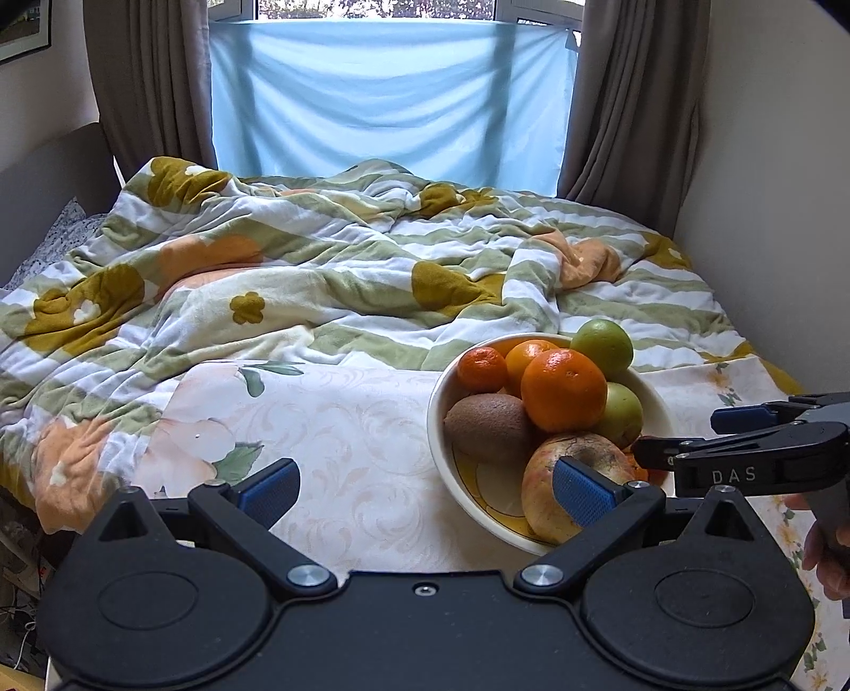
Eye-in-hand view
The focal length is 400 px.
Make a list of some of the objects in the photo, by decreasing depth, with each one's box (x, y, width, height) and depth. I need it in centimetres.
light blue cloth: [210, 19, 367, 176]; 114.5 cm
grey curtain: [558, 0, 152, 236]; 102.0 cm
floral striped blanket: [0, 158, 750, 373]; 72.4 cm
orange fruit: [505, 339, 53, 58]; 29.3 cm
orange fruit: [456, 347, 52, 46]; 28.3 cm
green lime: [570, 318, 64, 61]; 28.1 cm
white fruit bowl: [427, 333, 247, 222]; 25.8 cm
green lime: [591, 382, 52, 67]; 25.5 cm
brown kiwi: [444, 393, 94, 73]; 25.2 cm
orange fruit: [521, 349, 86, 84]; 23.0 cm

